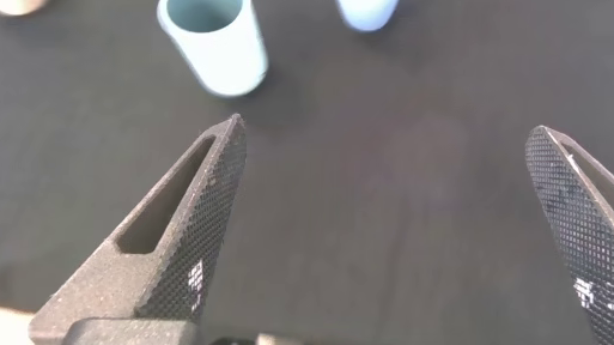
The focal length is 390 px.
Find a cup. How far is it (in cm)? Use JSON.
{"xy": [206, 12], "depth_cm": 35.8}
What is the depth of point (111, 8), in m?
0.434
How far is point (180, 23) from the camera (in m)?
0.335
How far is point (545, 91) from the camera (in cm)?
40.6
